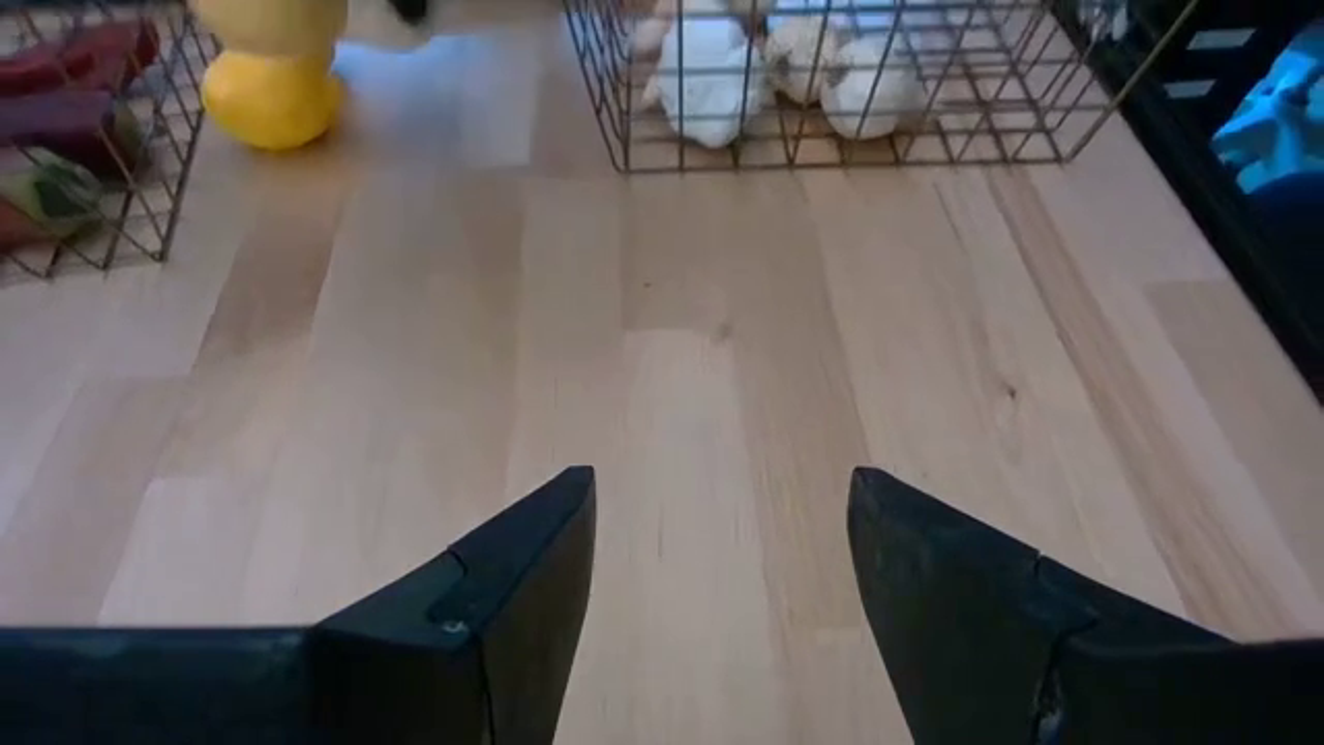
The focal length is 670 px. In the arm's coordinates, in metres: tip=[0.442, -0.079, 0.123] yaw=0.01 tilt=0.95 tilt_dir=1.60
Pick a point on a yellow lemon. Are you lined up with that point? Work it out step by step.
Yellow lemon: at (274, 96)
Where the gripper would land if it went straight down: (713, 665)
Gap right in the image ≈ -0.210 m
Gap up in the image ≈ 0.259 m
Image right, in the arm's axes = (cos(yaw), sin(yaw)) = (cos(0.01), sin(0.01)) = (1.000, 0.010)
Image up, in the arm's axes = (-sin(yaw), cos(yaw)) = (-0.010, 1.000)
Move = gap right × image right + gap up × image up = -0.210 × (1.000, 0.010) + 0.259 × (-0.010, 1.000) = (-0.213, 0.257) m
Target = tip + move = (0.442, -0.079) + (-0.213, 0.257) = (0.229, 0.178) m
Length of the move = √((-0.213)² + 0.257²) = 0.334 m
Lined up (within 0.02 m)? 0.334 ≥ 0.02, so no
